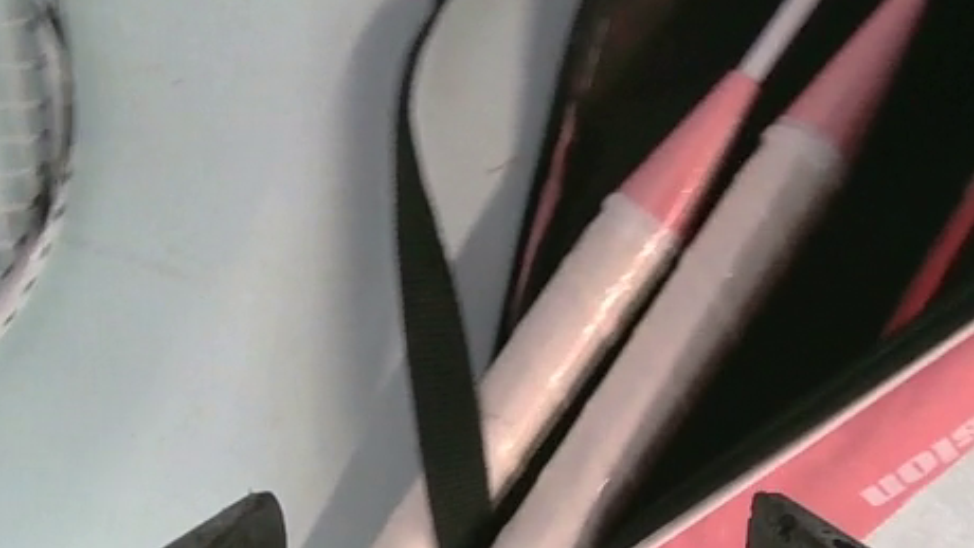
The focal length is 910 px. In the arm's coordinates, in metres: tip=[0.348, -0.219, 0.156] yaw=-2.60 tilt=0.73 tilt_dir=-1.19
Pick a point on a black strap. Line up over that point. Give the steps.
Black strap: at (443, 384)
Going straight down, the gripper lands at: (463, 399)
Gap right in the picture ≈ -0.005 m
Gap up in the picture ≈ 0.004 m
Picture right, in the arm's axes = (cos(yaw), sin(yaw)) = (cos(-2.60), sin(-2.60)) = (-0.857, -0.516)
Picture up, in the arm's axes = (-sin(yaw), cos(yaw)) = (0.516, -0.857)
Move = gap right * picture right + gap up * picture up = -0.005 * (-0.857, -0.516) + 0.004 * (0.516, -0.857) = (0.006, -0.001) m
Goal = tip + move = (0.348, -0.219) + (0.006, -0.001) = (0.354, -0.220) m
Distance to move = sqrt(0.006^2 + (-0.001)^2) = 0.006 m
Lined up already (within 0.02 m)? 0.006 < 0.02, so yes
